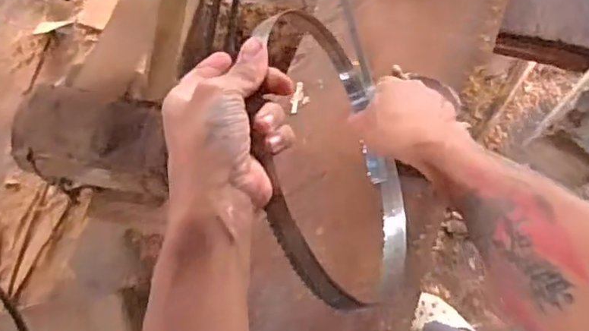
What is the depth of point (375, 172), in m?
0.502
